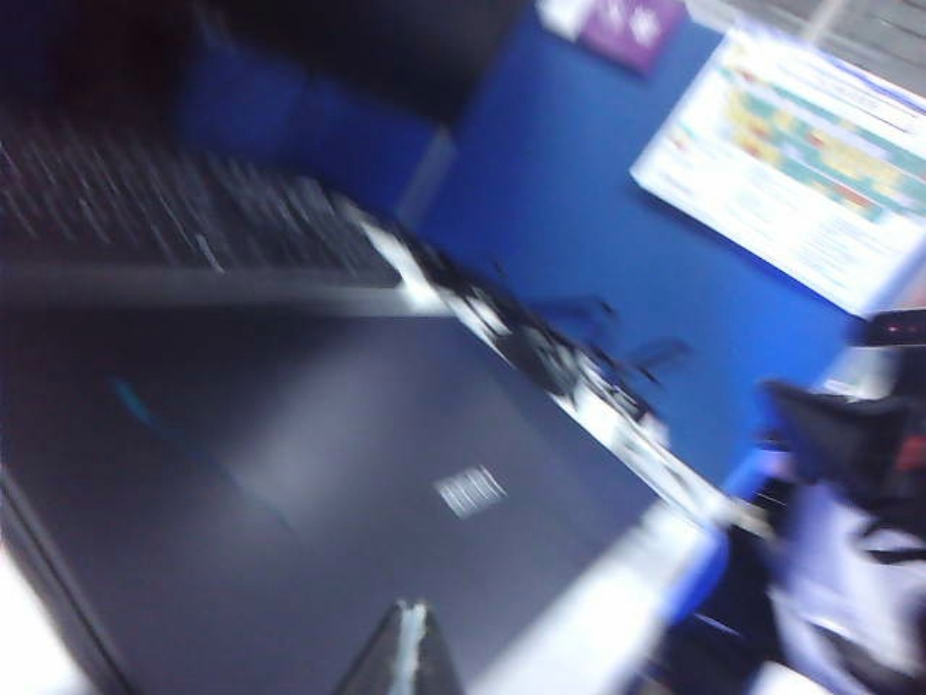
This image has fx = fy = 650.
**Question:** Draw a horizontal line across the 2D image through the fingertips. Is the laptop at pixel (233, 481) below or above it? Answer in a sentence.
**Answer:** In the 2D image, the laptop at pixel (233, 481) is above the fingertips.

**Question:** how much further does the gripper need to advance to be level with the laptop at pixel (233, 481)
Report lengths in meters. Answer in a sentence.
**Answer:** Counting only the direction the gripper points, the laptop at pixel (233, 481) is ahead of the jaw tips by 0.133 meters.

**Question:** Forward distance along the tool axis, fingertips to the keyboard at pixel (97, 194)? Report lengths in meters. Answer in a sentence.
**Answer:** Projected onto the approach axis, the distance from the fingertips to the keyboard at pixel (97, 194) comes to 0.303 meters.

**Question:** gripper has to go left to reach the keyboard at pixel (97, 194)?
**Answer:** yes

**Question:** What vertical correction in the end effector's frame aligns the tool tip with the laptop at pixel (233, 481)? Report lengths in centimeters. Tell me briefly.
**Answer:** The gripper should go 8.9 centimeters down.

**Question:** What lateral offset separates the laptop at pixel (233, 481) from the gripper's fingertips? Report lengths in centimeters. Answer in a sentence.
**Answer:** The lateral offset of the laptop at pixel (233, 481) from the gripper fingertips is 8.5 centimeters left.

